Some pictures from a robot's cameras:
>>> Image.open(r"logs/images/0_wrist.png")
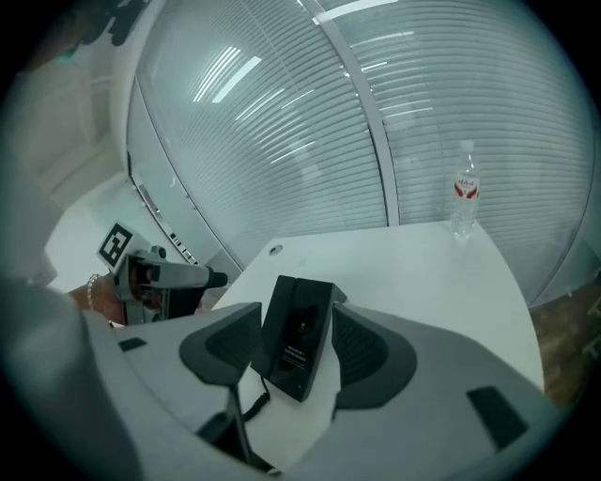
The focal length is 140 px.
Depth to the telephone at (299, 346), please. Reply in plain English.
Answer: Around 0.194 m.
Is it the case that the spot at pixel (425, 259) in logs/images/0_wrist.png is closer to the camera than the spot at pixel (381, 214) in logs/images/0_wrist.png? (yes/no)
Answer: yes
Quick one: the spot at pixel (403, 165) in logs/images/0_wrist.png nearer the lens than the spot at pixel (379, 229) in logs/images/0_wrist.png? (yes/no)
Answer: yes
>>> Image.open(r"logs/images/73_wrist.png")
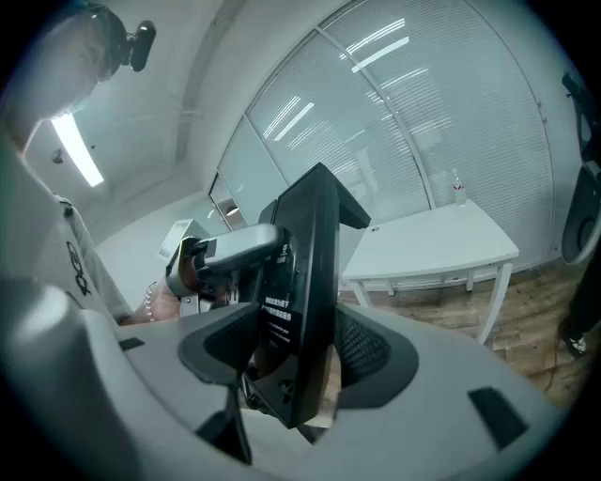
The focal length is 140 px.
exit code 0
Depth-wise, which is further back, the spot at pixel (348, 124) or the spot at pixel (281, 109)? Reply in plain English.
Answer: It would be the spot at pixel (281, 109).
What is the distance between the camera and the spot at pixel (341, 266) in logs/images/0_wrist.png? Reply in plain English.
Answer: Estimated at 0.383 m.
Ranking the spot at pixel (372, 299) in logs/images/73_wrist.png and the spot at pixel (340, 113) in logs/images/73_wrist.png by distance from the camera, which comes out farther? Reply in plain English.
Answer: It's the spot at pixel (372, 299) in logs/images/73_wrist.png.
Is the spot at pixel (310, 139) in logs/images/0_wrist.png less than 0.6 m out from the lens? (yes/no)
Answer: yes
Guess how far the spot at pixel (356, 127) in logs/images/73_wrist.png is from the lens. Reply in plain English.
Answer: That's 0.838 m.
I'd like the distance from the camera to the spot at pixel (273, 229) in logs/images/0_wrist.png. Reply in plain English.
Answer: That's 0.704 m.
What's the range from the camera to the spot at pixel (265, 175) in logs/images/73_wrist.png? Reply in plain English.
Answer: That's 1.512 m.
